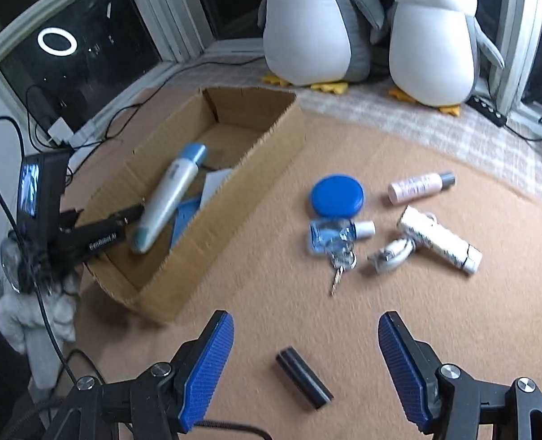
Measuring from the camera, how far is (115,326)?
254mm

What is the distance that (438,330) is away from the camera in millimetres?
173

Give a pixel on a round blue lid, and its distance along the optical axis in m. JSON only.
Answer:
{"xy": [337, 196], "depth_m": 0.251}

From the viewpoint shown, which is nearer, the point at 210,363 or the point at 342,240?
the point at 210,363

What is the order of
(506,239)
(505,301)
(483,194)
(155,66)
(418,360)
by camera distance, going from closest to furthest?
1. (418,360)
2. (505,301)
3. (506,239)
4. (483,194)
5. (155,66)

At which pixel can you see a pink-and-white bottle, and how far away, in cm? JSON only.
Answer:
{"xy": [421, 187], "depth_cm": 22.8}

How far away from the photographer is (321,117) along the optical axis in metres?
0.342

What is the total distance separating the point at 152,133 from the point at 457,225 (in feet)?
1.175

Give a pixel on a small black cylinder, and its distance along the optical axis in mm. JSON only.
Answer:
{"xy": [304, 378], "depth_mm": 171}

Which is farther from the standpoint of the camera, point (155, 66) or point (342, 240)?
point (155, 66)

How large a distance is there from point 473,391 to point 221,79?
57.8 centimetres

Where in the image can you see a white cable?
[391, 255]

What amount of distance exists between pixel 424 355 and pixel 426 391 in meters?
0.017

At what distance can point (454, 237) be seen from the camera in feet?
0.638

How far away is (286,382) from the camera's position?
0.608 ft

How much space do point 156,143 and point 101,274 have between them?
182mm

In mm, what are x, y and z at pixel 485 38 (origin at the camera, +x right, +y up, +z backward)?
(243, 230, -201)

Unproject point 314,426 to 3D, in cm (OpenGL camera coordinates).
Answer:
(2.8, -15.1, -16.0)

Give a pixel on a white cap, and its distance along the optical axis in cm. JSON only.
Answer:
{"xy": [366, 229], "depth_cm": 22.7}

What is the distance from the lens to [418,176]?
0.834 ft

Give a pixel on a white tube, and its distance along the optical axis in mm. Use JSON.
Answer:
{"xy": [440, 239], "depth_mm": 196}

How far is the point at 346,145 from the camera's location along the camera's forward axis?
0.992 feet

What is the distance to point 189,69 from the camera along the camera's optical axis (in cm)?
58.7
